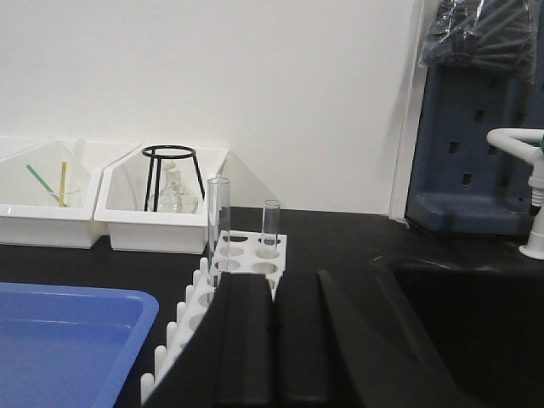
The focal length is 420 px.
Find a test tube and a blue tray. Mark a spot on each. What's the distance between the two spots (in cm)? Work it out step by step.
Test tube: at (267, 251), depth ≈ 40.4 cm
Blue tray: at (70, 340), depth ≈ 40.9 cm
Difference across the image ≈ 20.8 cm
Depth difference = 40.9 - 40.4 = 0.5 cm
Distance = √(difference across the image² + depth difference²) = √(20.8² + 0.5²) = 20.8 cm
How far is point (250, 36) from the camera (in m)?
0.719
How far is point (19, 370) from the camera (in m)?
0.370
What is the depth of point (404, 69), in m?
0.736
